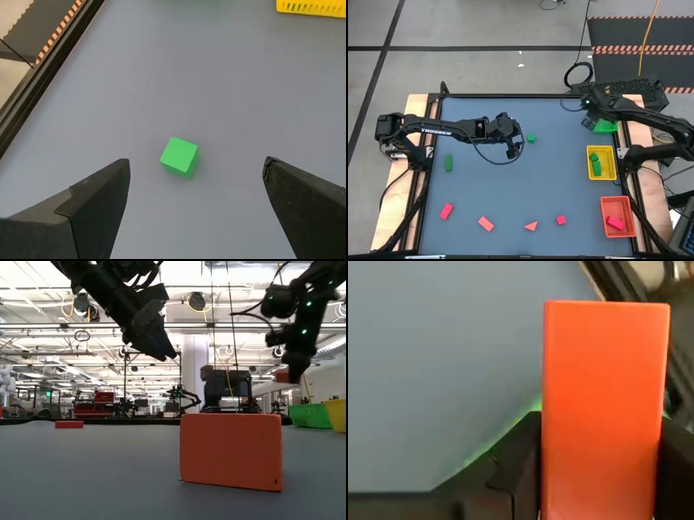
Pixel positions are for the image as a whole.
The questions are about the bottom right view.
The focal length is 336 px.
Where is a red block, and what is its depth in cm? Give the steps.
Location: (605, 412)
Endpoints: (542, 418), (661, 422)
Size in pixels = √((661 - 542)² + (422 - 418)²) = 119 px
Real size ≈ 3.0 cm
Distance = focal length · real size / size in pixels = 336 · 3.0 / 119 = 8.5 cm
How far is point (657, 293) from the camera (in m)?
0.27
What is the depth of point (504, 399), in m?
0.22
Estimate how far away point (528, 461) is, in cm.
7.4
